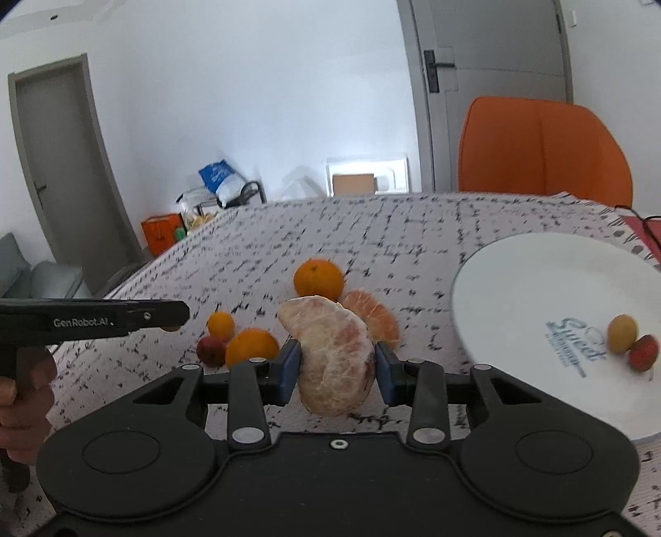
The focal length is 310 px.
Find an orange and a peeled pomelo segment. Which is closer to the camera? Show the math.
Orange: pixel (317, 276), depth: about 25.2 cm
Peeled pomelo segment: pixel (336, 375), depth: about 11.9 cm
Compare the depths: 11.9 < 25.2
Closer: peeled pomelo segment
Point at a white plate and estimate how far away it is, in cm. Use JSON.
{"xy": [529, 293], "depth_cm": 21.3}
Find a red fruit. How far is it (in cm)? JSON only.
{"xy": [210, 349], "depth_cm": 21.3}
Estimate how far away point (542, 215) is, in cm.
33.2
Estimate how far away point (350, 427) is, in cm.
16.2
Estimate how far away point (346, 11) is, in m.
1.188
